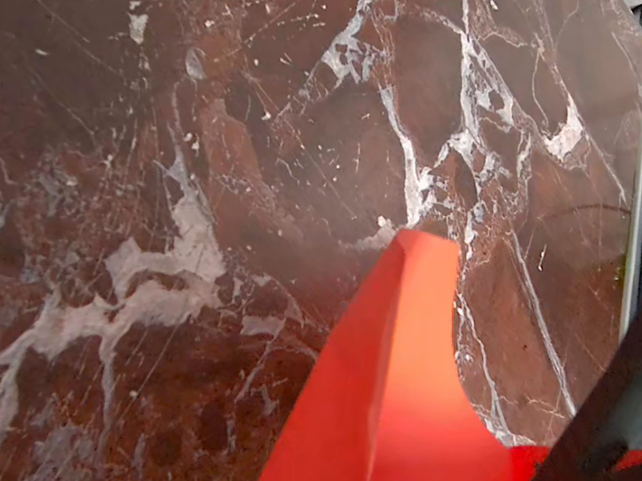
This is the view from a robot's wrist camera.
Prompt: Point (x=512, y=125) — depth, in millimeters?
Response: Approximately 342 mm.

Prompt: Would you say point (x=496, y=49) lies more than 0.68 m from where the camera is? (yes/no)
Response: no

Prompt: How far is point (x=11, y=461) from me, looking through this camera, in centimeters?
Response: Maybe 16 cm.

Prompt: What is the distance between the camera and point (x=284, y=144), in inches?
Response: That's 9 in.

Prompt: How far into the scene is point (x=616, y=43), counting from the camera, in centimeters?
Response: It's about 48 cm away.

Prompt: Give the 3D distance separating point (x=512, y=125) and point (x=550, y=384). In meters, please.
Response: 0.14 m or so.

